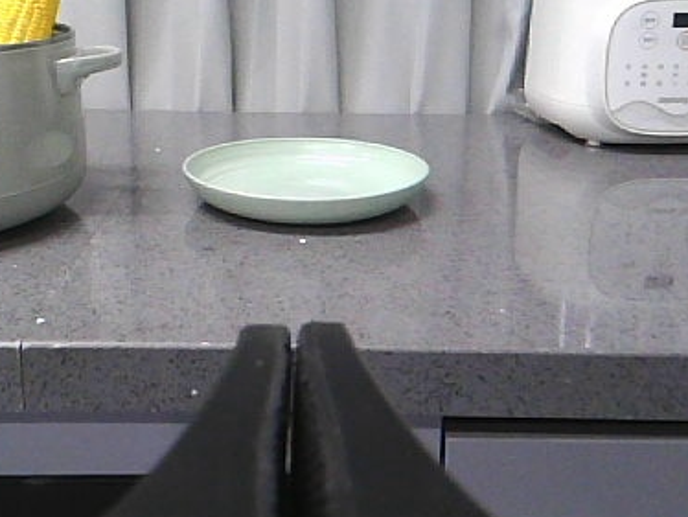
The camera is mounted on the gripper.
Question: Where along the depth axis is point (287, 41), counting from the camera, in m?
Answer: It's 1.066 m away.

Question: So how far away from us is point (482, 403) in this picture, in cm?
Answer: Close to 50.7 cm.

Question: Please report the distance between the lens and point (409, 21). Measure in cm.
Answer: About 106.6 cm from the camera.

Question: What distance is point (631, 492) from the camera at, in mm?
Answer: Maybe 541 mm.

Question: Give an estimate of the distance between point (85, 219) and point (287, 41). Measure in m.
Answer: Roughly 0.471 m in a straight line.

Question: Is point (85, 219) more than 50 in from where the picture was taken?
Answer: No

